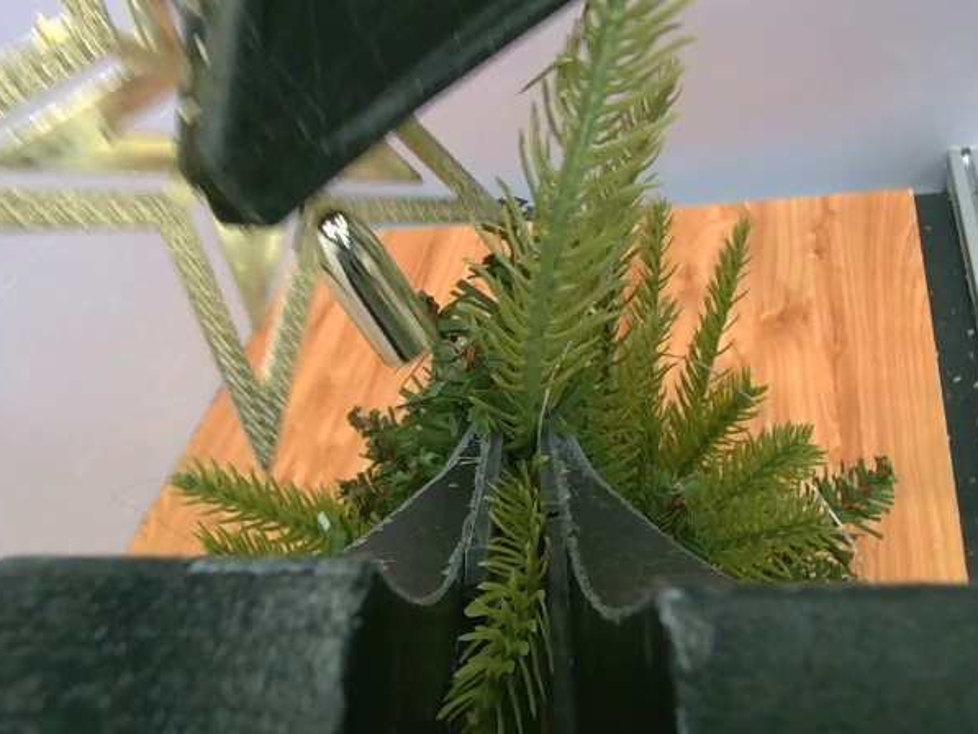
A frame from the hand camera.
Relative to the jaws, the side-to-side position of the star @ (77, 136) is 1.8 inches to the left.
